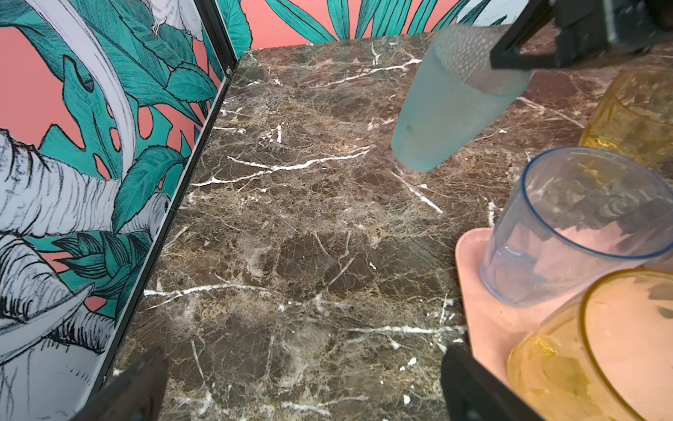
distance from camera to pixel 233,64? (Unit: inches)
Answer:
24.9in, roughly.
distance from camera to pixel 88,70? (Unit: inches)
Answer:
12.3in, roughly.
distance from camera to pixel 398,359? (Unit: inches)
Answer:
11.8in, roughly.
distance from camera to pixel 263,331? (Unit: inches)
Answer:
12.6in, roughly.
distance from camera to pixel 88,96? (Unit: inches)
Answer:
12.3in, roughly.
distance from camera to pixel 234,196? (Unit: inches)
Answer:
16.3in, roughly.
